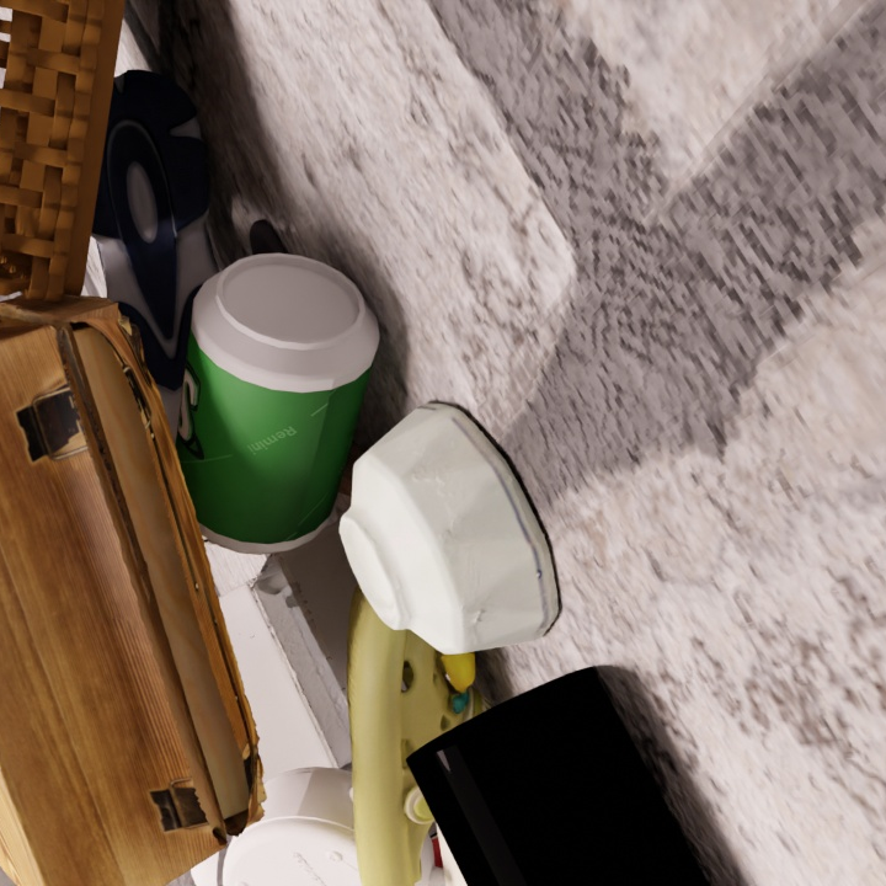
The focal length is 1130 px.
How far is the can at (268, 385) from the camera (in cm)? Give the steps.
Edge pixels: (296, 255), (252, 554)
Real span across the view: about 14.9 cm
Span in pixels = sqrt((296 - 252)^2 + (554 - 255)^2) = 302 px
Depth = focal length * real span / span in pixels = 1130 * 14.9 / 302 = 55.8 cm
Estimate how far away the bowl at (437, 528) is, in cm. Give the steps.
Edge pixels: (412, 411), (527, 642)
Real span across the view: about 11.6 cm
Span in pixels = sqrt((527 - 412)^2 + (642 - 411)^2) = 258 px
Depth = focal length * real span / span in pixels = 1130 * 11.6 / 258 = 50.8 cm
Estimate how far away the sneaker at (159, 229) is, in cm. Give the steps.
Edge pixels: (126, 71), (180, 428)
Real span across the view: about 23.8 cm
Span in pixels = sqrt((180 - 126)^2 + (428 - 71)^2) = 361 px
Depth = focal length * real span / span in pixels = 1130 * 23.8 / 361 = 74.5 cm
